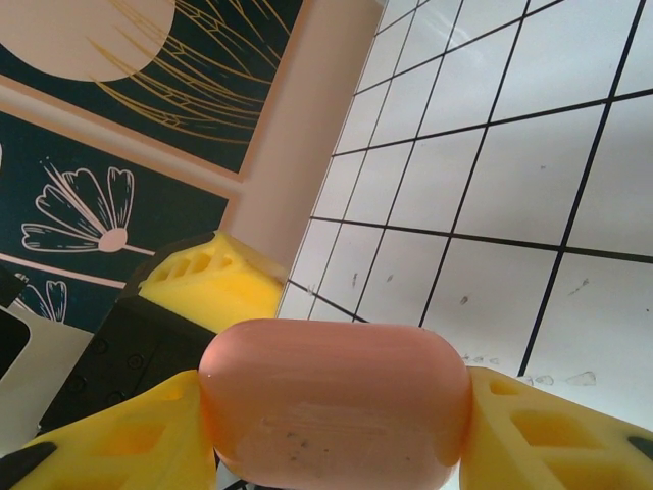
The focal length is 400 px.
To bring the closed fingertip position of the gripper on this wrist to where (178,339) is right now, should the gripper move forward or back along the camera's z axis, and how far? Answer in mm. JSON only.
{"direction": "forward", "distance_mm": 60}

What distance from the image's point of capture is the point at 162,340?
151 mm

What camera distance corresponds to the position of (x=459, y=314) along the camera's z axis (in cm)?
30.5

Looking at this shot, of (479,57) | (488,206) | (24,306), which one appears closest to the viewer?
(488,206)

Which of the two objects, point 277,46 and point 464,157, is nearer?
point 464,157

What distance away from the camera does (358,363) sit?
0.078 meters

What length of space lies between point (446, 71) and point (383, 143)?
107 mm

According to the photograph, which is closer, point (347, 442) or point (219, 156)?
point (347, 442)

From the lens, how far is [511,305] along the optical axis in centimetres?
26.8

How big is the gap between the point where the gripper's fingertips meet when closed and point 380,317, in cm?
30.1

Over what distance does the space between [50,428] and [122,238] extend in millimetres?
485

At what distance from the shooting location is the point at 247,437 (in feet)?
0.263

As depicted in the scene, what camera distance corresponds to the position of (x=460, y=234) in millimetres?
331

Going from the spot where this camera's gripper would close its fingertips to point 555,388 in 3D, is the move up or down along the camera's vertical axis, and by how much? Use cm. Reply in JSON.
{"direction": "down", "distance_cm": 4.5}

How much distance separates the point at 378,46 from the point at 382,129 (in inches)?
7.09

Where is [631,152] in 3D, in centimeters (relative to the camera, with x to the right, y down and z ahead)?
(17.8, -5.6, 23.2)

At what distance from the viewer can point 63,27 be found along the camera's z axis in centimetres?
52.5

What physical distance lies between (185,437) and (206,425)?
0.039ft

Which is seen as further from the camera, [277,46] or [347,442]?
[277,46]

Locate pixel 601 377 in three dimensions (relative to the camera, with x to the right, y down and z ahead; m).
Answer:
(0.144, 0.067, 0.209)

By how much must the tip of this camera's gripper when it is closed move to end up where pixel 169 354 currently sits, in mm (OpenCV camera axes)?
(-61, 5, 58)

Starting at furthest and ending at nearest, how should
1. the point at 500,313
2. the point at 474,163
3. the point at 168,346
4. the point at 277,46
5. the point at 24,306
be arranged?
the point at 277,46, the point at 24,306, the point at 474,163, the point at 500,313, the point at 168,346

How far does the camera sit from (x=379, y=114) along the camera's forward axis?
52.9 cm

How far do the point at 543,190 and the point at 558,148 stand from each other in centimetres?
3.1

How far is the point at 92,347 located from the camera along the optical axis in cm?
15.2

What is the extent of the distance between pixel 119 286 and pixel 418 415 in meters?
0.604

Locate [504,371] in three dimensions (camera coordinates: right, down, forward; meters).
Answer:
(0.115, 0.078, 0.258)
